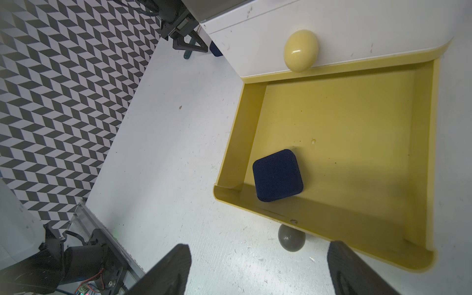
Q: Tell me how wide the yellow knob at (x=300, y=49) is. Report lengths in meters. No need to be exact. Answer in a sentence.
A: To grasp the yellow knob at (x=300, y=49), the gripper must open about 0.03 m.
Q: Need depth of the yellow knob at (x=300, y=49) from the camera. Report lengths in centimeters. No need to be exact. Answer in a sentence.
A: The z-distance from the camera to the yellow knob at (x=300, y=49) is 13 cm.
